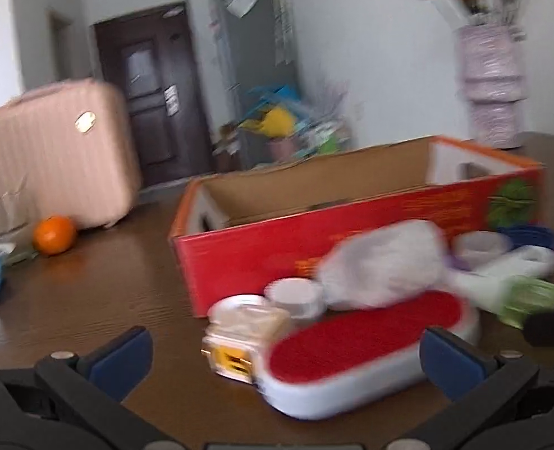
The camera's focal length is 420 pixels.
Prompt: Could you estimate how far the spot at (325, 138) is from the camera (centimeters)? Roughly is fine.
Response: around 216 cm

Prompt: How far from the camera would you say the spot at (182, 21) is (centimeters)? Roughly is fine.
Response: around 443 cm

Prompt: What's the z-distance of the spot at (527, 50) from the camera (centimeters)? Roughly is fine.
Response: around 79 cm

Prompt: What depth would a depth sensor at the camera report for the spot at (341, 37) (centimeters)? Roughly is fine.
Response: around 205 cm

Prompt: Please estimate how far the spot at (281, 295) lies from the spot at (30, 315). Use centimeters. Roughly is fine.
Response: around 28 cm

